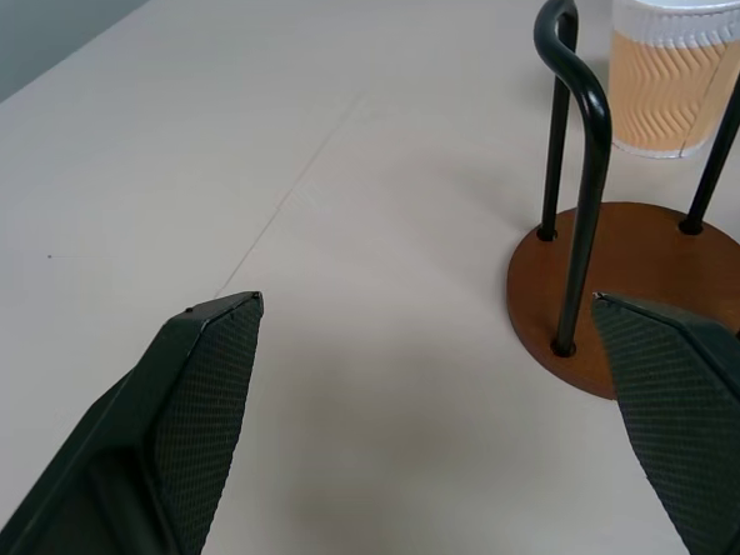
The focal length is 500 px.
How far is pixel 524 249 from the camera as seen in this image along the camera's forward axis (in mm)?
237

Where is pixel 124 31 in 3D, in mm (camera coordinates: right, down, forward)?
(-287, -288, 566)

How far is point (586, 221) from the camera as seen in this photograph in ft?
0.47

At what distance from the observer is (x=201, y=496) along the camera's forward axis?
7.3 centimetres

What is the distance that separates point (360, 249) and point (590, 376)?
13.1cm

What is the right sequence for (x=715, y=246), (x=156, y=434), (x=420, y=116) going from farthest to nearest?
1. (x=420, y=116)
2. (x=715, y=246)
3. (x=156, y=434)

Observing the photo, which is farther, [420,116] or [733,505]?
[420,116]

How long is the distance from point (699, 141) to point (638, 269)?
102mm

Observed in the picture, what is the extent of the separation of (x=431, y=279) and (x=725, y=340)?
174 millimetres

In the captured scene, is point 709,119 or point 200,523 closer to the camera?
point 200,523

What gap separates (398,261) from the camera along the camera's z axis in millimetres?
256

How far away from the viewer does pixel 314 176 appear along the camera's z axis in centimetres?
31.7

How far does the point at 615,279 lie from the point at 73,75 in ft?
1.83

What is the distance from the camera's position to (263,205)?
0.31 metres

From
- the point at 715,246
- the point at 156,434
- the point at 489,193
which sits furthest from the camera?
the point at 489,193

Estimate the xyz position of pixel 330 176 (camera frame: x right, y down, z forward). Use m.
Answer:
(-0.025, -0.064, 0.313)

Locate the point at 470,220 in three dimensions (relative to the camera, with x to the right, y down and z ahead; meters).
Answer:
(0.054, -0.031, 0.264)

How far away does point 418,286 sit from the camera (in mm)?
244

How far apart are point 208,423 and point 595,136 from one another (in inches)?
4.37

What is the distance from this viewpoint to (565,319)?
0.18 meters

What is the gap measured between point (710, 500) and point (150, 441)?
75mm

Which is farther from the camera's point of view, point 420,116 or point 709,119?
point 420,116

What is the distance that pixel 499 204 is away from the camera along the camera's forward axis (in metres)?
0.27
